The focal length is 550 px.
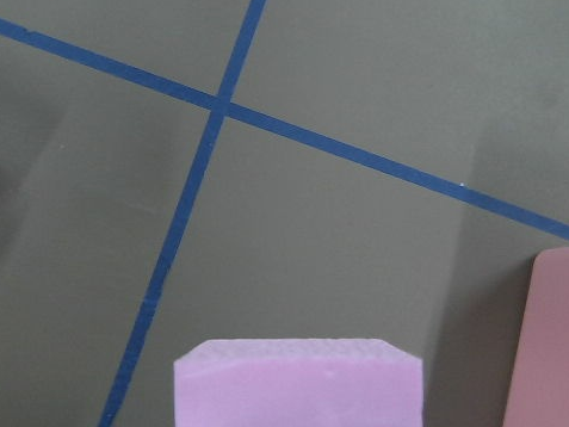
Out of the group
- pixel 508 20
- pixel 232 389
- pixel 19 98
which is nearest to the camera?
pixel 232 389

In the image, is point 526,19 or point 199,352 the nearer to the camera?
point 199,352

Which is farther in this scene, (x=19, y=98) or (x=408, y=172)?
(x=408, y=172)

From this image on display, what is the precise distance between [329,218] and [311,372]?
0.841 feet

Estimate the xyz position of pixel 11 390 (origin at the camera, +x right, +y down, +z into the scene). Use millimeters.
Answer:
(-169, 110, 338)

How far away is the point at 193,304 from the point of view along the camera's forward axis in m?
0.358

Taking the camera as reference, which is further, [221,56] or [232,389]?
[221,56]

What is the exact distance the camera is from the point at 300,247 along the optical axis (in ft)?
1.218

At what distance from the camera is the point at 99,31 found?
1.174ft

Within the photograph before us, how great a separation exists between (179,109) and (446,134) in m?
0.186

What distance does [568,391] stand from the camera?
1.072ft

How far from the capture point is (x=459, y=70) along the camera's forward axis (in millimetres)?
396

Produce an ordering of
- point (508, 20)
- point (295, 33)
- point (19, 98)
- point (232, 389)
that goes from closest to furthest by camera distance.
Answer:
point (232, 389), point (19, 98), point (295, 33), point (508, 20)

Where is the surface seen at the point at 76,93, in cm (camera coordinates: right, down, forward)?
(-13.5, -7.8, 35.3)

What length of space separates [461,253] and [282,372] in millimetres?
294

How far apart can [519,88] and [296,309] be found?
224 millimetres

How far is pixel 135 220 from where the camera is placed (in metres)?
0.355

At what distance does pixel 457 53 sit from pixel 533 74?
0.194 feet

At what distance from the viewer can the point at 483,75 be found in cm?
39.9

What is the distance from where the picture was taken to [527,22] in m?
0.407

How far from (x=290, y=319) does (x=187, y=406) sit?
0.820 ft

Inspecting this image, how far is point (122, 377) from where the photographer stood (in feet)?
1.144

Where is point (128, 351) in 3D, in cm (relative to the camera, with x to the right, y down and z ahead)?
(-9.9, 8.8, 35.0)
